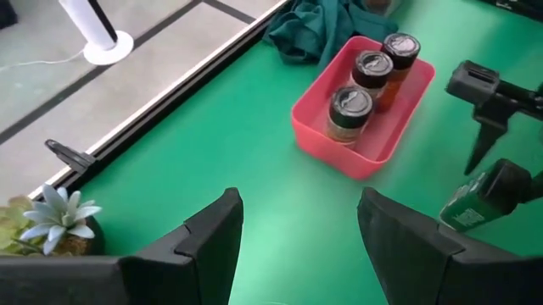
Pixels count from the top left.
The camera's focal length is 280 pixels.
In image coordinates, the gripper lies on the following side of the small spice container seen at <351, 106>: left.
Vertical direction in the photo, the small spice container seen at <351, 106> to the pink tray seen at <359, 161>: down.
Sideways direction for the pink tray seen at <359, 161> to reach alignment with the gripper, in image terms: left.
